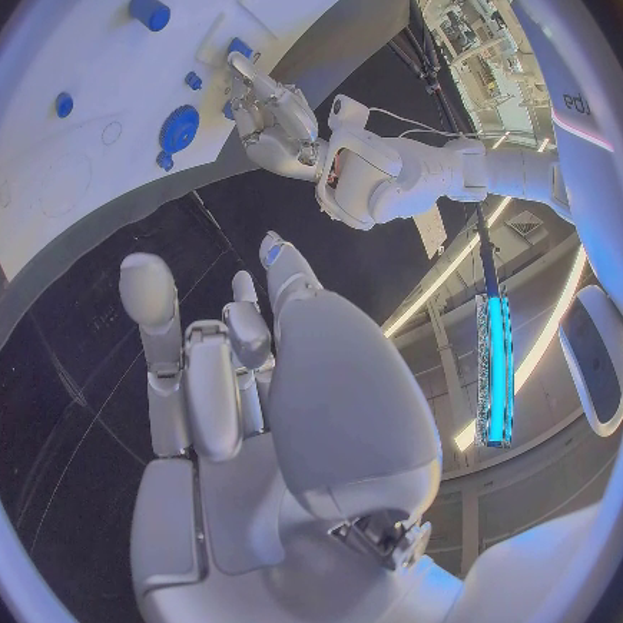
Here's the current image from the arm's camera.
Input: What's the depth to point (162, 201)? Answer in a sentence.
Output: It's roughly 11 inches from the lens.
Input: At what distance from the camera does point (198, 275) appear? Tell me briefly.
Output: Roughly 32 inches.
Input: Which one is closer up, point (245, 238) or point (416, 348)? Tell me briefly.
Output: Looks like point (245, 238).
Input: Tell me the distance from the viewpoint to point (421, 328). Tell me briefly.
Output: About 119 inches from the camera.
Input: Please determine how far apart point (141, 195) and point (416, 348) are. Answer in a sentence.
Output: That's roughly 137 inches.
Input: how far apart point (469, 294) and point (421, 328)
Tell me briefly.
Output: Straight line: 41 inches.
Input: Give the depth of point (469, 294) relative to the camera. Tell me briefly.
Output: Roughly 110 inches from the viewpoint.
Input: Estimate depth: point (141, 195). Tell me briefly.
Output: Somewhere near 8 inches.
